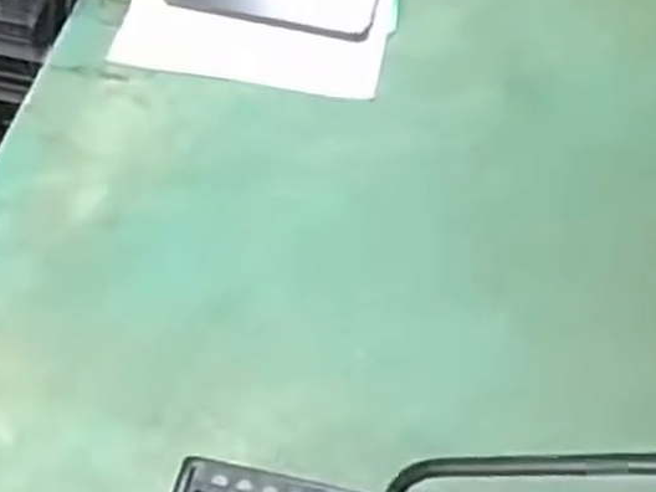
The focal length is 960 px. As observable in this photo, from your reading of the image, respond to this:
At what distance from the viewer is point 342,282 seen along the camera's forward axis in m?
0.600

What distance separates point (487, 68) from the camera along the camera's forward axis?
0.706m

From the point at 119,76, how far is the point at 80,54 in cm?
4.0

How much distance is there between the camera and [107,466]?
0.507 m

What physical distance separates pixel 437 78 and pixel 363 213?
0.442 ft

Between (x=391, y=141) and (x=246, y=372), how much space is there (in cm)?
20.5

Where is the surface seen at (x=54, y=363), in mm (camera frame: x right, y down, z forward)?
(-156, 67, 543)

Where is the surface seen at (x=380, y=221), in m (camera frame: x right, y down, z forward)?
(0.034, -0.016, 0.630)

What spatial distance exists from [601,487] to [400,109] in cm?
29.8

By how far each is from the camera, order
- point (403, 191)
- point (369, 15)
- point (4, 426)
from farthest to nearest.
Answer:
point (369, 15) → point (403, 191) → point (4, 426)

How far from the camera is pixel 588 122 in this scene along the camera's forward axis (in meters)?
0.676

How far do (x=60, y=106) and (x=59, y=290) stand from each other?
0.158 m

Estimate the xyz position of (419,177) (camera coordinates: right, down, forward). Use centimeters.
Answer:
(6.2, -4.7, 65.0)

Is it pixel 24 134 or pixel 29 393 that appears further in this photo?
pixel 24 134

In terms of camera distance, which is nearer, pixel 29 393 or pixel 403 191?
pixel 29 393

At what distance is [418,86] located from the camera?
695 mm

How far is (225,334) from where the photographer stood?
566 millimetres

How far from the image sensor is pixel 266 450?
1.709 ft

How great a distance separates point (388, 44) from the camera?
0.715 m

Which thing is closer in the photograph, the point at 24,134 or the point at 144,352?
the point at 144,352

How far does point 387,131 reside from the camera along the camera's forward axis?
670mm

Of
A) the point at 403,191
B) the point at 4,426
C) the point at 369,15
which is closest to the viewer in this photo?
the point at 4,426

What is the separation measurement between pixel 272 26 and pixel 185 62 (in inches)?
2.93
